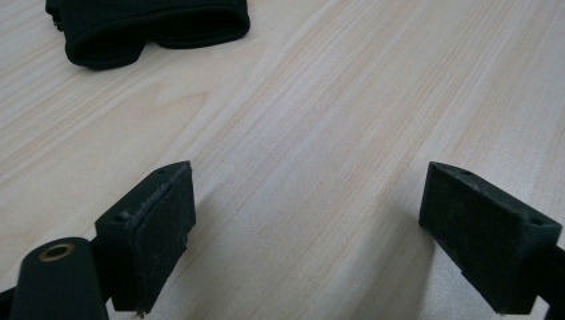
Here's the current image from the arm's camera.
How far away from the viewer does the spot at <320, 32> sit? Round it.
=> It's roughly 15 centimeters from the lens.
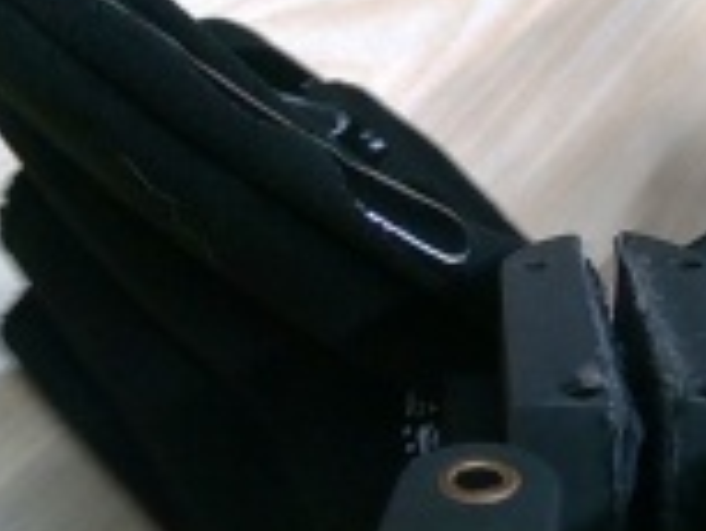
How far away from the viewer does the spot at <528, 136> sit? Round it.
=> It's roughly 25 centimeters from the lens.
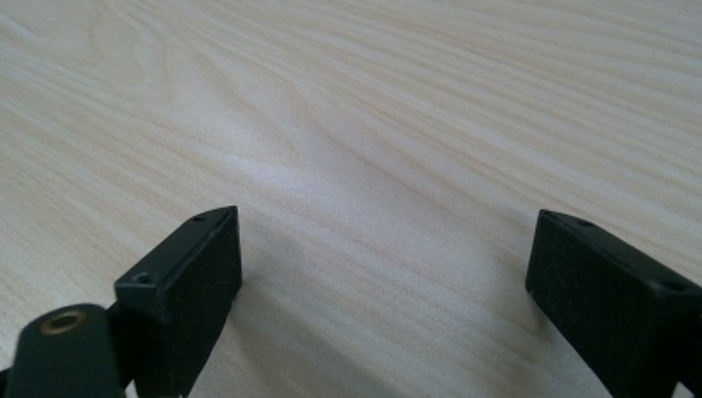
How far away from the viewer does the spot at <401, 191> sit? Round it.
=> It's roughly 12 centimeters from the lens.
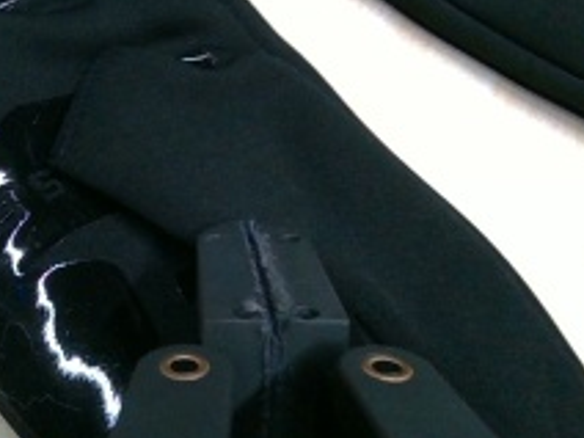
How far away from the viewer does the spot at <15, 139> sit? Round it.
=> It's roughly 10 centimeters from the lens.
